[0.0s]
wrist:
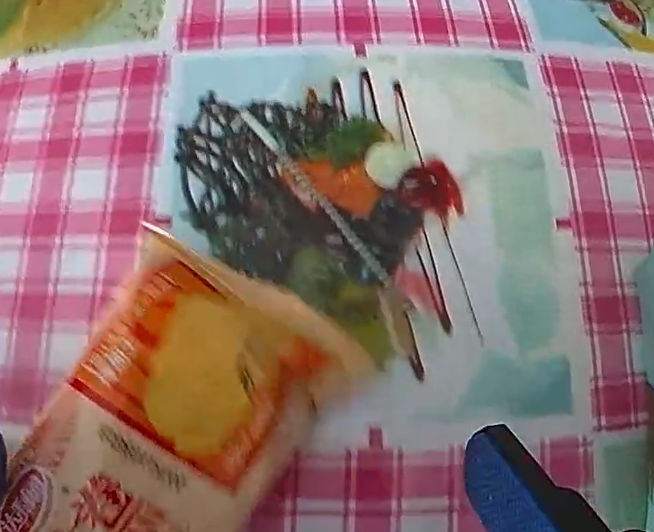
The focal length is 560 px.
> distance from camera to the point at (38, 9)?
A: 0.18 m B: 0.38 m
A: 0.18 m
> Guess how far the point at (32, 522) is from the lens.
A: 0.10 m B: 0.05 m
A: 0.10 m
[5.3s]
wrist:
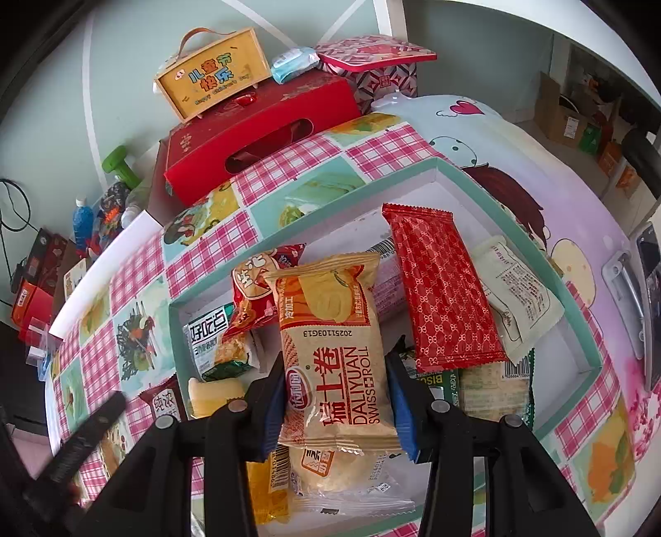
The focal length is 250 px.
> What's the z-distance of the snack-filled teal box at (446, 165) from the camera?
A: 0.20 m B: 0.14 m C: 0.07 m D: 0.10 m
A: 0.20 m
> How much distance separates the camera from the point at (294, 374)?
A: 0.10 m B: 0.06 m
A: 0.10 m
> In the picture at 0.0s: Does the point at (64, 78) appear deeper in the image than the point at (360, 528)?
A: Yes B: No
A: Yes
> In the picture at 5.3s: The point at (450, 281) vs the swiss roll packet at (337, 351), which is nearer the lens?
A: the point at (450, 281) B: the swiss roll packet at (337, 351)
B: the swiss roll packet at (337, 351)
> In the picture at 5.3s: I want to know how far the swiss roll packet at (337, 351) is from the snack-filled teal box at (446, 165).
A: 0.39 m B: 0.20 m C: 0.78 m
B: 0.20 m
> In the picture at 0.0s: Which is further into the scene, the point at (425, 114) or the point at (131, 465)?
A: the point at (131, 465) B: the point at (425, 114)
B: the point at (425, 114)
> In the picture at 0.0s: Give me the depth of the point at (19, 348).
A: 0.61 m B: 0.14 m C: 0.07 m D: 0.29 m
B: 0.14 m
